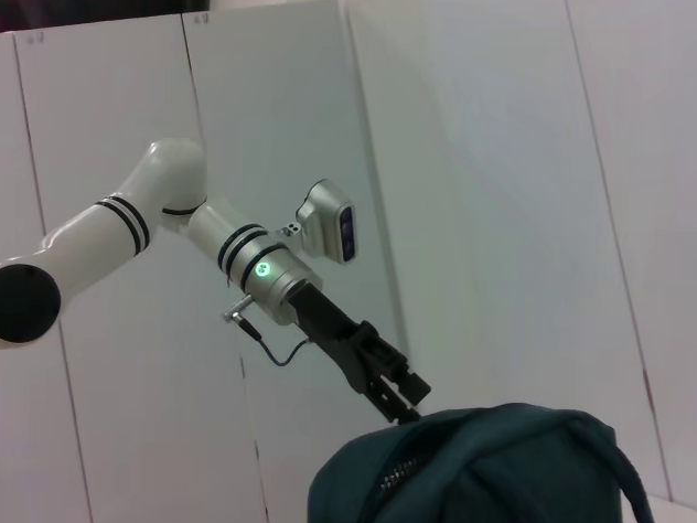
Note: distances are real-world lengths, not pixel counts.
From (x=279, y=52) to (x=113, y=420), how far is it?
0.91 metres

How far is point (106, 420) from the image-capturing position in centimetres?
148.4

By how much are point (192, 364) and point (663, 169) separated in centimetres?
113.3

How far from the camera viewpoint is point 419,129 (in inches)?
47.85

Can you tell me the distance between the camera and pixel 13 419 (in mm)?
1465

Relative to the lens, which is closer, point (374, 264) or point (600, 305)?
point (600, 305)

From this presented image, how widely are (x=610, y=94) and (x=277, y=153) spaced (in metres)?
0.97

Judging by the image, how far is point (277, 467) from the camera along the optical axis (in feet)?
4.95

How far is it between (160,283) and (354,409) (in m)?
0.53

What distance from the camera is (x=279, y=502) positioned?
4.942 feet

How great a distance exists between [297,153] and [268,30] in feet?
0.97

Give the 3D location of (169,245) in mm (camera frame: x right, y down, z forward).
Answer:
(-404, -36, 1514)

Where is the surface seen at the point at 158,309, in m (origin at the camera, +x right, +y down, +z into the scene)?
(-0.426, 0.108, 1.505)

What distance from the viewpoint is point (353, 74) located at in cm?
156.8

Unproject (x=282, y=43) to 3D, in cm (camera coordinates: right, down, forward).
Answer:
(-15.2, -50.6, 156.5)

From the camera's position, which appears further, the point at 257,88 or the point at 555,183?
the point at 257,88

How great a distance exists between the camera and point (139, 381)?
58.85 inches

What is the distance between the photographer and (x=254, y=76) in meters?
1.55

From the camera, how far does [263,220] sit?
153.7 centimetres

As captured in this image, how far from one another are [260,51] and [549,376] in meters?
1.03

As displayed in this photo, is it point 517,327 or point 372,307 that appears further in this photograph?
point 372,307
